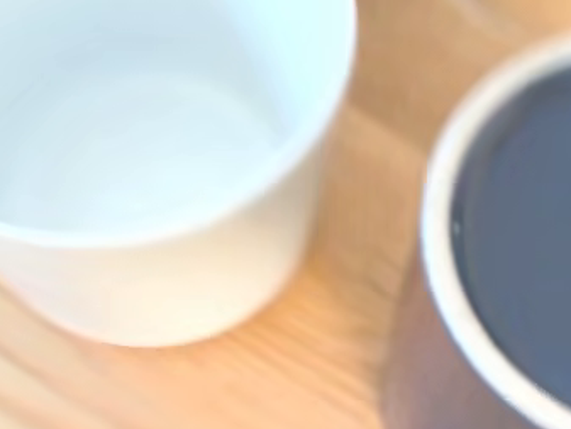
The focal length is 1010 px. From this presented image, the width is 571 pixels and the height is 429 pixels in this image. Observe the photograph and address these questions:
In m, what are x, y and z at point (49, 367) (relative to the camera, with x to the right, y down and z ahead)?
(-0.062, 0.040, 0.270)

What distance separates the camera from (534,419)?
175mm

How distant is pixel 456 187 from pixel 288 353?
0.321ft

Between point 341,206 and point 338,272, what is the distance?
0.021m

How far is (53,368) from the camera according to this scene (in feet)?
0.886

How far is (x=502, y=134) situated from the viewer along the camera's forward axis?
0.197m

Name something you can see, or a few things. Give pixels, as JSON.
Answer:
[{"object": "white cup", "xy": [100, 78]}]

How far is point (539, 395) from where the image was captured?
17.6 cm

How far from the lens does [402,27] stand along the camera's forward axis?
1.053 ft

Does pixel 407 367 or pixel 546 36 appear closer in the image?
pixel 407 367

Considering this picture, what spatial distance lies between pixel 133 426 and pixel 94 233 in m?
0.056

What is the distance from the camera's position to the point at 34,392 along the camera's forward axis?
268 millimetres

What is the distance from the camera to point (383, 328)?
27.9 cm

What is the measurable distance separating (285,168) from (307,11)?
5.4cm

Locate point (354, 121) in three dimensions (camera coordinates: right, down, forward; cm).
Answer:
(2.1, -2.8, 30.5)

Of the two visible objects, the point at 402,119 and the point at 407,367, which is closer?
the point at 407,367

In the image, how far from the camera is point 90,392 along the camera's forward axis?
0.878ft
